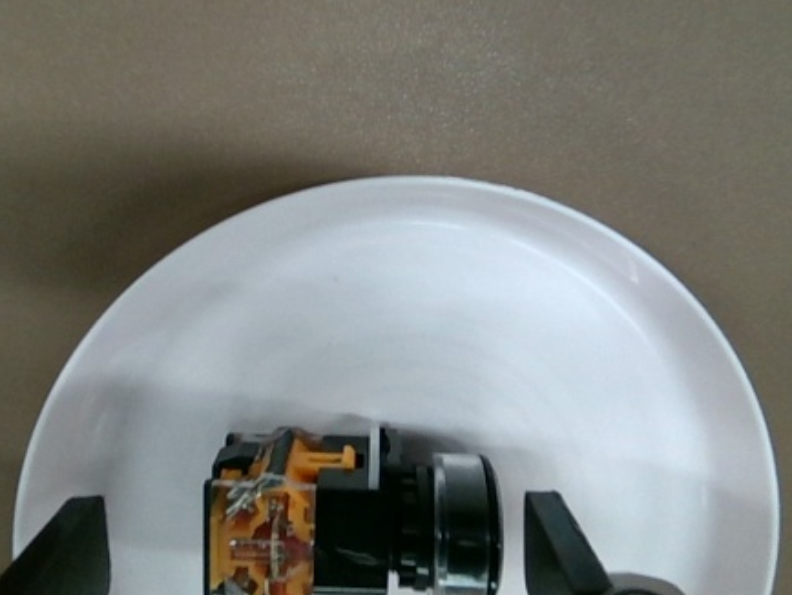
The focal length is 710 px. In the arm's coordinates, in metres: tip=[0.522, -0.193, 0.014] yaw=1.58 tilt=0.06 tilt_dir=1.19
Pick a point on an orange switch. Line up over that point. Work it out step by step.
Orange switch: at (349, 526)
Going straight down, the gripper lands at: (315, 506)
Error right in the image ~ 0.008 m
Error up in the image ~ -0.002 m
Image right, in the arm's axes = (cos(yaw), sin(yaw)) = (cos(1.58), sin(1.58)) = (-0.009, 1.000)
Image up, in the arm's axes = (-sin(yaw), cos(yaw)) = (-1.000, -0.009)
Move = error right * image right + error up * image up = 0.008 * (-0.009, 1.000) + (-0.002) * (-1.000, -0.009) = (0.002, 0.008) m
New position = tip + move = (0.522, -0.193) + (0.002, 0.008) = (0.524, -0.185) m
Distance to move = sqrt(0.002**2 + 0.008**2) = 0.008 m
Lined up before moving (within 0.02 m)? 0.008 < 0.02, so yes
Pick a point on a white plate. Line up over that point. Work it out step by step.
White plate: at (541, 320)
Going straight down, the gripper lands at: (315, 506)
Error right in the image ~ 0.057 m
Error up in the image ~ 0.038 m
Image right, in the arm's axes = (cos(yaw), sin(yaw)) = (cos(1.58), sin(1.58)) = (-0.009, 1.000)
Image up, in the arm's axes = (-sin(yaw), cos(yaw)) = (-1.000, -0.009)
Move = error right * image right + error up * image up = 0.057 * (-0.009, 1.000) + 0.038 * (-1.000, -0.009) = (-0.039, 0.057) m
New position = tip + move = (0.522, -0.193) + (-0.039, 0.057) = (0.483, -0.136) m
Distance to move = sqrt((-0.039)**2 + 0.057**2) = 0.069 m
Lined up before moving (within 0.02 m)? 0.069 >= 0.02, so no
